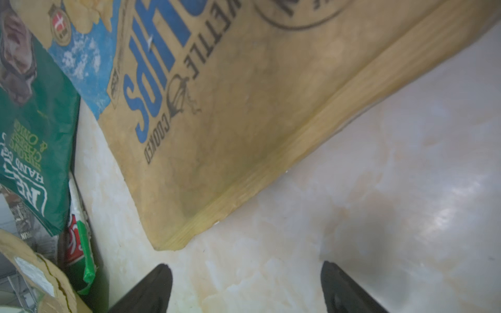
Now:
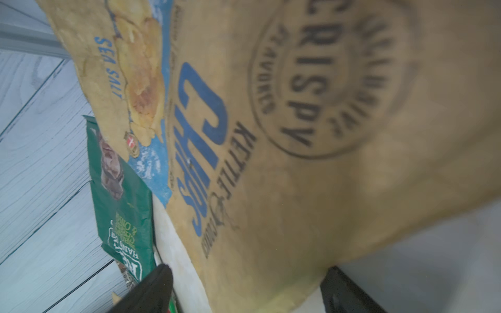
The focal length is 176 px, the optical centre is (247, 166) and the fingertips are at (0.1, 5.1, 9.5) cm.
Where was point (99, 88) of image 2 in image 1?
out of view
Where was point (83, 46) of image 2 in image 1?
out of view
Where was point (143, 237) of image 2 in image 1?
[56, 156]
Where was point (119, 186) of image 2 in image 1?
[26, 86]
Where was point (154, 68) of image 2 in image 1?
out of view
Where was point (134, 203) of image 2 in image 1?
[50, 110]
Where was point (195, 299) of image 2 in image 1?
[118, 231]
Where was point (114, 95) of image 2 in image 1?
out of view
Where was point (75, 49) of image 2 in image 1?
out of view
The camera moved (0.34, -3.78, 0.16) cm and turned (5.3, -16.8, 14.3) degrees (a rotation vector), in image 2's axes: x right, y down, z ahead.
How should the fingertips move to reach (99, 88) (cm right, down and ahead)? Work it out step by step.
In image 1: out of view, so can't triangulate
Depth ≈ 17.4 cm
Right of the camera ≈ -14.6 cm
Down from the camera ≈ -7.3 cm
Offset = (right, down, depth) - fingertips = (-14.6, -7.3, 17.4) - (0.1, 5.1, 9.5) = (-14.7, -12.4, 7.9) cm
Is that point where the fingertips would close? no
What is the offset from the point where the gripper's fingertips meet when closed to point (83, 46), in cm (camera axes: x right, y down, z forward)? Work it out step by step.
In image 1: out of view, so can't triangulate
Depth ≈ 15.4 cm
Right of the camera ≈ -14.3 cm
Down from the camera ≈ -9.9 cm
Offset = (right, down, depth) - fingertips = (-14.3, -9.9, 15.4) - (0.1, 5.1, 9.5) = (-14.4, -15.0, 5.9) cm
Is that point where the fingertips would close? no
